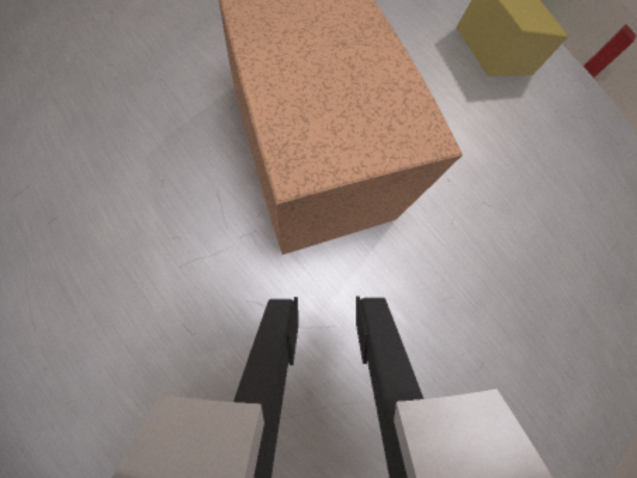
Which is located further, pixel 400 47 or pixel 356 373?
pixel 356 373

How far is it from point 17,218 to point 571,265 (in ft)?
1.279

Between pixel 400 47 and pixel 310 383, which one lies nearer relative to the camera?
pixel 400 47

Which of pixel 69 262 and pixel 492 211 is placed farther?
pixel 492 211

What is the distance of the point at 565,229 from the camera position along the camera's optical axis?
203mm

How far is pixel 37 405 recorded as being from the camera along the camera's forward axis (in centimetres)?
14.6

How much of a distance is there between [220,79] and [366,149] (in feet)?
0.490

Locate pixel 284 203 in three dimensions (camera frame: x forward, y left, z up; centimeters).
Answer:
(10.2, 1.0, 1.1)

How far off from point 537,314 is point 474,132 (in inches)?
5.15

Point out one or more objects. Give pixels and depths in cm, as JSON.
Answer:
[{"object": "block", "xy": [509, 30], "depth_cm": 18.4}, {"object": "box", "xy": [329, 104], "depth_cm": 11.0}]

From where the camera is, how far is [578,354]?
182 millimetres

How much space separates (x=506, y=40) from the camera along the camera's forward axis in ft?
0.626

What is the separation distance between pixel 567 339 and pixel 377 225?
15.8 cm

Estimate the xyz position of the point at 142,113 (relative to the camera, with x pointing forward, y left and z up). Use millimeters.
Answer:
(195, 117, 82)

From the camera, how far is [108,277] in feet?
0.559

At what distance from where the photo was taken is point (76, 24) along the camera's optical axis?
0.212 m

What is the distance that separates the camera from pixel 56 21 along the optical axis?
212 millimetres

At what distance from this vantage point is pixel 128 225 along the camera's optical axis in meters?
0.178
